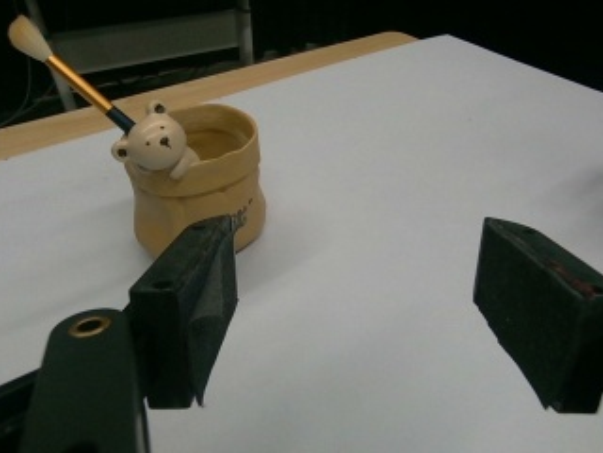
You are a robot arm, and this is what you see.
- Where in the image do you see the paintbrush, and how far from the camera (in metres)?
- 66,74, 0.215m
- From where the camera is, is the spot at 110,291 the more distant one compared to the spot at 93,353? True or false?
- true
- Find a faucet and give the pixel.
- I can't find the faucet in this picture.
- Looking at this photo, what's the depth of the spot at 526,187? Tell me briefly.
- Maybe 0.340m.
